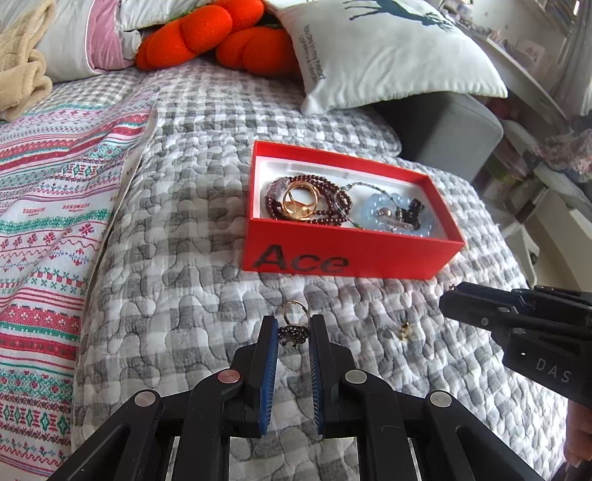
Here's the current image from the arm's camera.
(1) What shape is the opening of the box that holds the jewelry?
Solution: Roughly rectangular
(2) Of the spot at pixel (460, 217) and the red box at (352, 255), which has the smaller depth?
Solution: the red box at (352, 255)
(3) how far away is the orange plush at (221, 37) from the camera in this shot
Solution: ~48.8 cm
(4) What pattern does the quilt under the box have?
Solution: The quilt has a small grey and white checked pattern.
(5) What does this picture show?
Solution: A black gripper holds a small piece of jewelry above a bed, where an open box of beaded jewelry sits near some pillows.
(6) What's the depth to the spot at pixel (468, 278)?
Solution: ~26.3 cm
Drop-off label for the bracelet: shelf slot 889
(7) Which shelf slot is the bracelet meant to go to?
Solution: Slot 889
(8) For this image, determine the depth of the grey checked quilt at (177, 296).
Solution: ~18.0 cm
